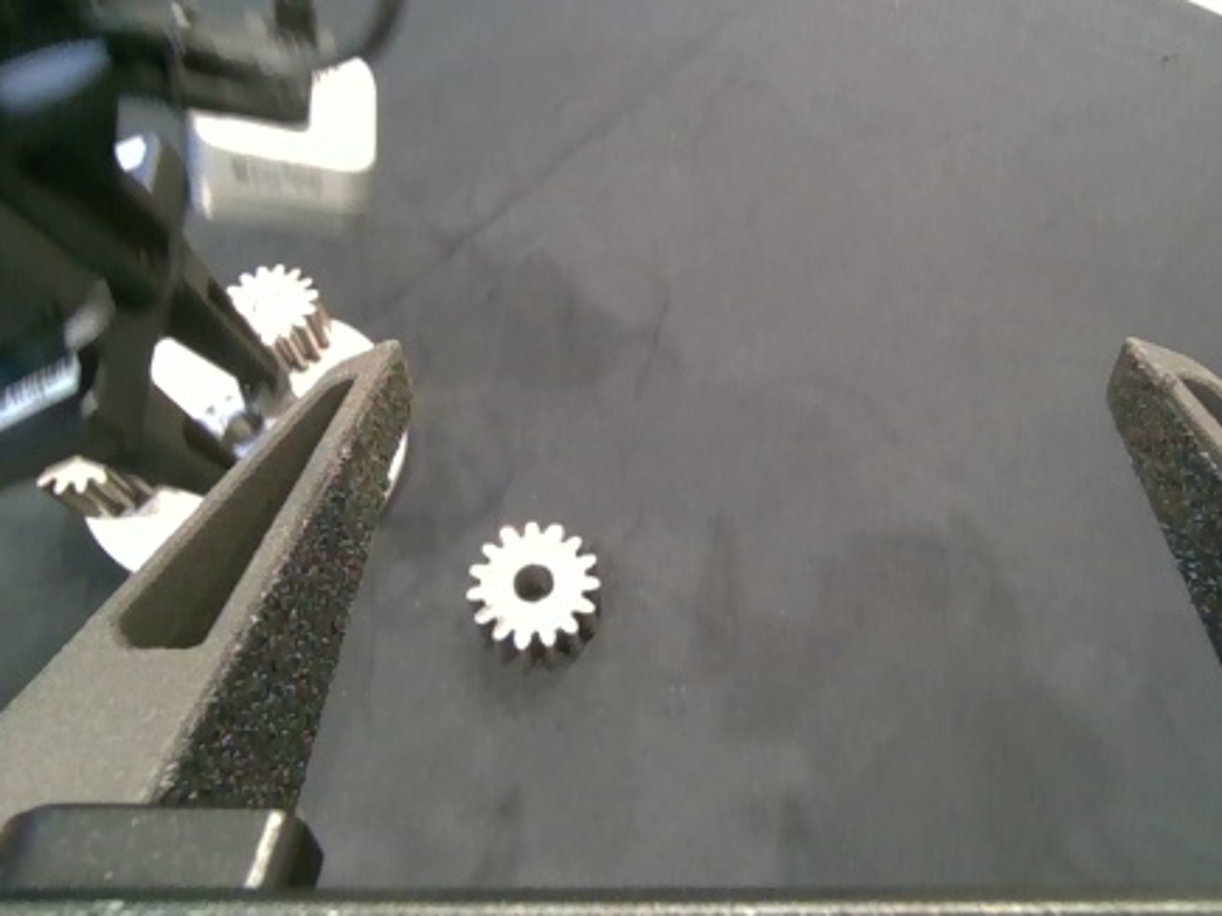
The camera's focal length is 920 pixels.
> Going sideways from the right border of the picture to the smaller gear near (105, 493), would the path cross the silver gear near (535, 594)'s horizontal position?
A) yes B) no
A) yes
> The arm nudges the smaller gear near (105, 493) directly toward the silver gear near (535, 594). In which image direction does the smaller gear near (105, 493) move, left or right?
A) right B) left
A) right
